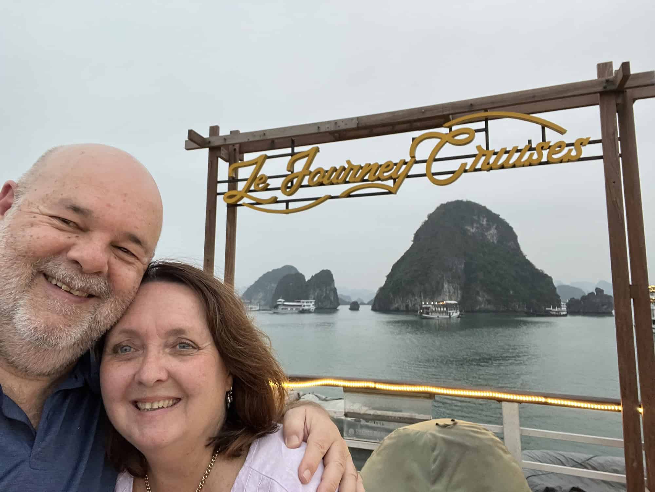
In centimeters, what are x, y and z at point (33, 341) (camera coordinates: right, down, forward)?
(-70, 23, 91)

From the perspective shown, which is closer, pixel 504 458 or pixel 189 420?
pixel 189 420

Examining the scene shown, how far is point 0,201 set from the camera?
3.48ft

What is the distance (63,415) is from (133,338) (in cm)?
26

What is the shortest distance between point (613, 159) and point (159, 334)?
139 inches

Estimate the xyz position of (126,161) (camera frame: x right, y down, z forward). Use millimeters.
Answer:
(-579, -243, 1104)

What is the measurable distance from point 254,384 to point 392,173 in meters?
3.05

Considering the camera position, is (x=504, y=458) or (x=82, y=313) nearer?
(x=82, y=313)

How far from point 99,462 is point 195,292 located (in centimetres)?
50

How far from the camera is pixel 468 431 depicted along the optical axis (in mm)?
2004

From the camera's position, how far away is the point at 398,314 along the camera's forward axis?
35.8 m

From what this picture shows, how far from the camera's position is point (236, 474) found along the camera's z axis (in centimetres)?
105

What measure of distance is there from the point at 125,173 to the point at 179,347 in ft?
1.64

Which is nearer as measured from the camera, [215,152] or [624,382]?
[624,382]

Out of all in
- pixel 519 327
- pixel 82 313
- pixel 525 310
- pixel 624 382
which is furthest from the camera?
pixel 519 327

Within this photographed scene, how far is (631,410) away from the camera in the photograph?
2.84m

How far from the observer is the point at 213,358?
106 cm

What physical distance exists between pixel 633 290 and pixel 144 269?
3.37m

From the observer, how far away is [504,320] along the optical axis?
105 feet

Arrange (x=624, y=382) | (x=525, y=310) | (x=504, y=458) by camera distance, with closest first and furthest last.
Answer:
(x=504, y=458) < (x=624, y=382) < (x=525, y=310)

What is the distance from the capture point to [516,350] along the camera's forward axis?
32000 mm

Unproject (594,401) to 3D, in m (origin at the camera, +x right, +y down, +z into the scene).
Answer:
(2.04, 1.19, 2.93)

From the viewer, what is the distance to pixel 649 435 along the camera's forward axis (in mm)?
2814
